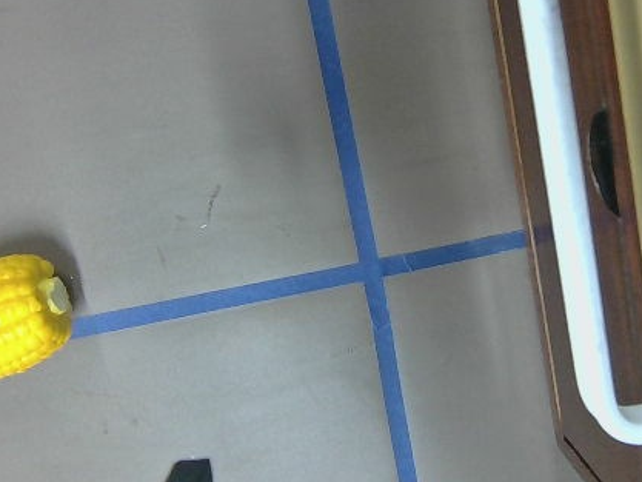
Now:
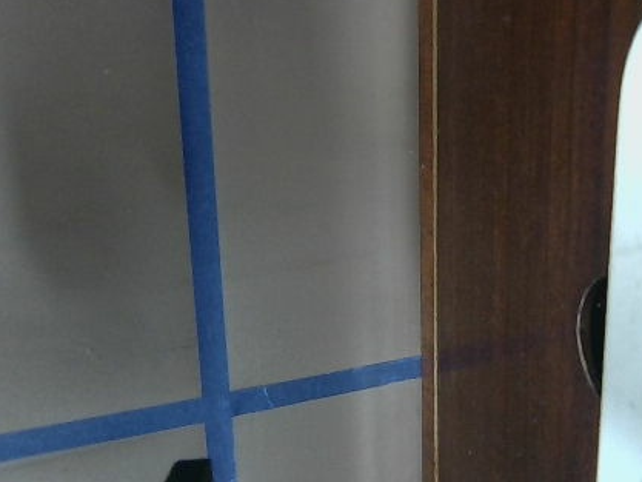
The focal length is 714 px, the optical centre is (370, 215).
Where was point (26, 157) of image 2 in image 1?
[230, 105]
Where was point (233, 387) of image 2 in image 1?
[380, 255]
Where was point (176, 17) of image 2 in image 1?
[310, 0]
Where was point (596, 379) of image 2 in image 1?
[604, 193]
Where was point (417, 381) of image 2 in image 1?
[523, 250]
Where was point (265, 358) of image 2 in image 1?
[400, 233]
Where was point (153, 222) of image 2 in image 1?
[312, 140]
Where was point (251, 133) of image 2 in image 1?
[370, 71]
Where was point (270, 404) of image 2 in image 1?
[408, 267]
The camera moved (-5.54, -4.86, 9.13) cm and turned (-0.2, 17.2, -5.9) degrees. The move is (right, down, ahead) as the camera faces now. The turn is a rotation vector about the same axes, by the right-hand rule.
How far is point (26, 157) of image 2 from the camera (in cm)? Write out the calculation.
In image 1: (230, 105)
Lens distortion: small
Without the rotation = (230, 105) rotated by (0.2, -17.2, 5.9) degrees = (0, 63)
Shift in y = 63 - 157 = -94 px
Pixels from centre = 63 - 215 = -152 px
Depth = (focal length · move down - pixels from centre · move ahead) / shift = (714 · (-4.86) - (-152) · 9.13) / (-94) = (-3470.04 - (-1387.76)) / (-94) = -2082.28 / (-94) = 22.2 cm
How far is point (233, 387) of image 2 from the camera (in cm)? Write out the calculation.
In image 1: (380, 255)
Lens distortion: small
Without the rotation = (380, 255) rotated by (0.2, -17.2, 5.9) degrees = (156, 244)
Shift in y = 244 - 387 = -143 px
Pixels from centre = 244 - 215 = 29 px
Depth = (focal length · move down - pixels from centre · move ahead) / shift = (714 · (-4.86) - 29 · 9.13) / (-143) = (-3470.04 - 264.77) / (-143) = -3734.81 / (-143) = 26.1 cm
